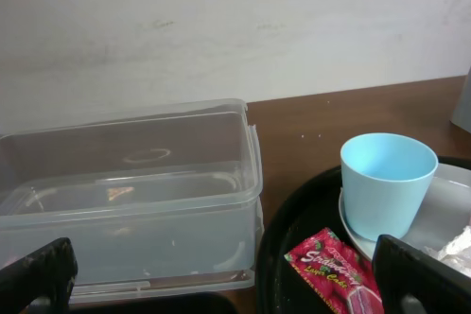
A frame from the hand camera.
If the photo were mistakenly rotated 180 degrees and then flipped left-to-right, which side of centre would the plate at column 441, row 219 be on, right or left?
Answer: right
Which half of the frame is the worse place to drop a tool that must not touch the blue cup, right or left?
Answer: right
